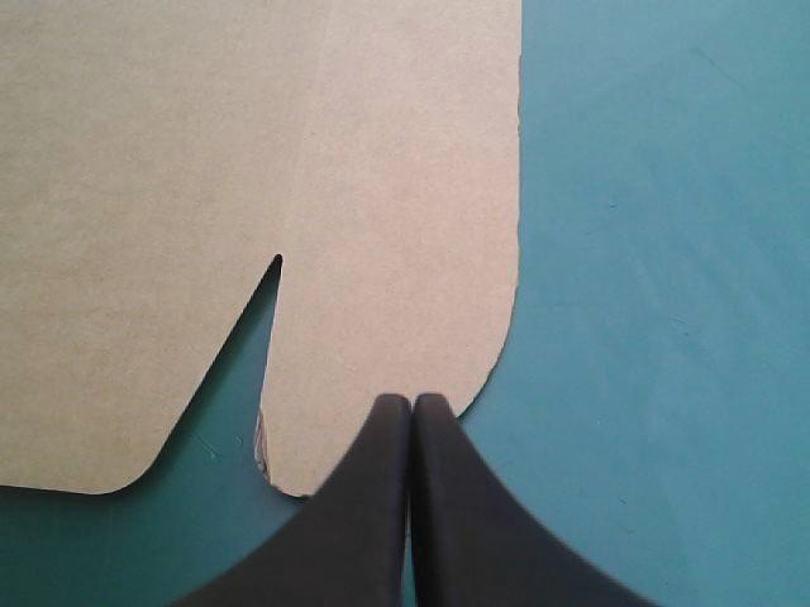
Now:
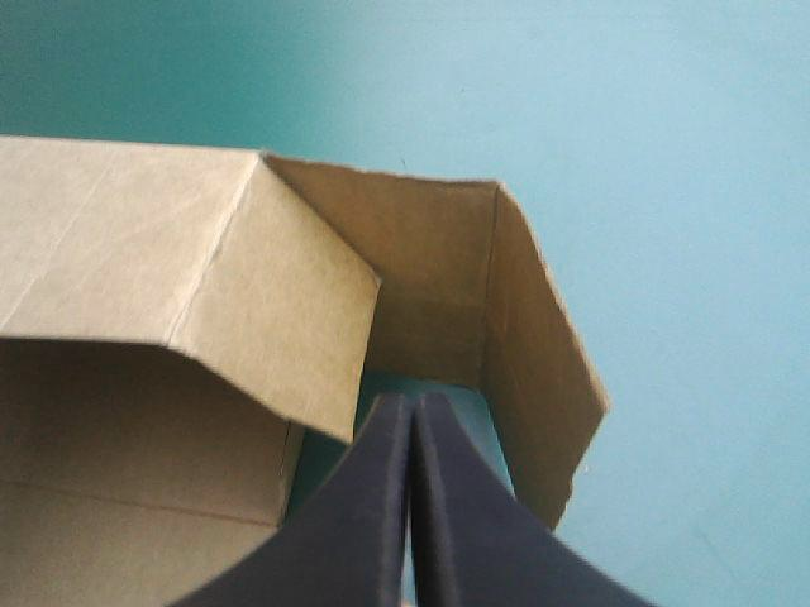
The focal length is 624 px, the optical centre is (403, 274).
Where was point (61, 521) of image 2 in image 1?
out of view
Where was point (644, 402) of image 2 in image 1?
out of view
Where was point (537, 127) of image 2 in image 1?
out of view
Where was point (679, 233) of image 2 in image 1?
out of view
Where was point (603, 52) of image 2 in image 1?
out of view
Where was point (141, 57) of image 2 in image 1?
out of view
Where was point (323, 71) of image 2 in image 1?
out of view
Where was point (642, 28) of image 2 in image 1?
out of view
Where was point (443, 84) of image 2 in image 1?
out of view
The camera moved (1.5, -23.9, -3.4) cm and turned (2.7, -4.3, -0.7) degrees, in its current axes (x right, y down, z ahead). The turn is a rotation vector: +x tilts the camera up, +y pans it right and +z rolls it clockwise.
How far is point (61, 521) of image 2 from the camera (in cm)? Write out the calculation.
In image 1: out of view, so can't triangulate
Depth by eye ≈ 36.7 cm
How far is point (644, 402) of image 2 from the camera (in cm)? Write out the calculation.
In image 1: out of view, so can't triangulate
Depth by eye ≈ 38.5 cm
